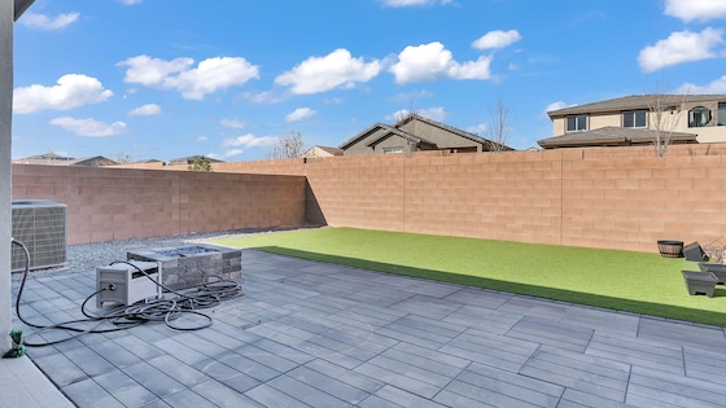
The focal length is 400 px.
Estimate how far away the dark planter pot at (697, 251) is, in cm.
587.1
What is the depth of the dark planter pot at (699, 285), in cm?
393.0
